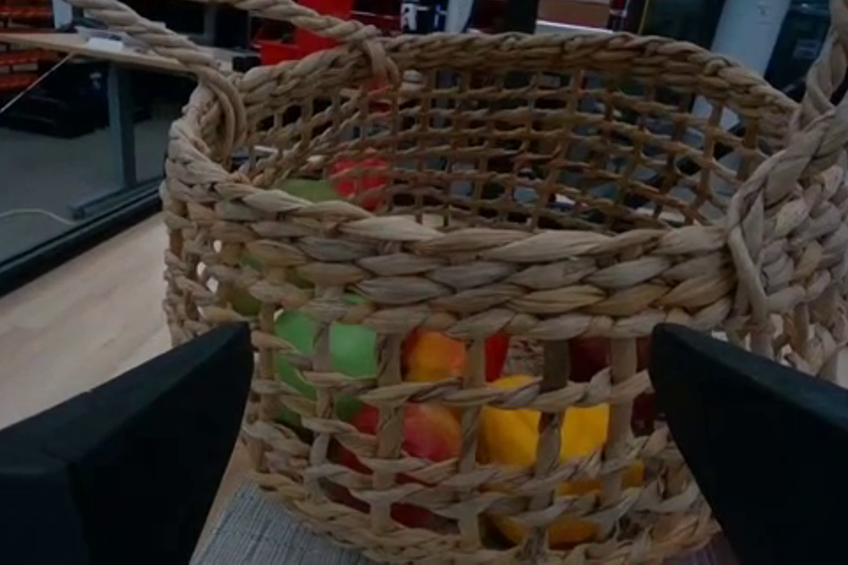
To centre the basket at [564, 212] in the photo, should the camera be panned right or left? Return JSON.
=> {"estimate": "right"}
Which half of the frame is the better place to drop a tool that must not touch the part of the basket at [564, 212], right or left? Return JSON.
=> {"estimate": "left"}
